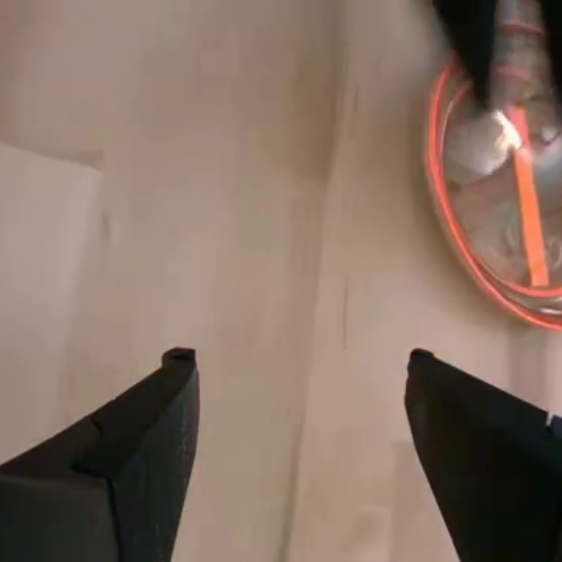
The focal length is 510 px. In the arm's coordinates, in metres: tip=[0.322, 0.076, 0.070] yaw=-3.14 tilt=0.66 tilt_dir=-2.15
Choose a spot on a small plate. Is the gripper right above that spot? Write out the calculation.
Small plate: pixel (539, 194)
Going straight down, the gripper lands at: (201, 371)
Offset right in the image: about 0.184 m
Offset up in the image: about 0.094 m
Image right, in the arm's axes = (cos(yaw), sin(yaw)) = (cos(-3.14), sin(-3.14)) = (-1.000, -0.002)
Image up, in the arm's axes = (-sin(yaw), cos(yaw)) = (0.002, -1.000)
Move = offset right * image right + offset up * image up = 0.184 * (-1.000, -0.002) + 0.094 * (0.002, -1.000) = (-0.184, -0.094) m
Goal = tip + move = (0.322, 0.076) + (-0.184, -0.094) = (0.138, -0.018) m
Distance to move = sqrt((-0.184)^2 + (-0.094)^2) = 0.207 m
Lined up (within 0.02 m)? 0.207 >= 0.02, so no
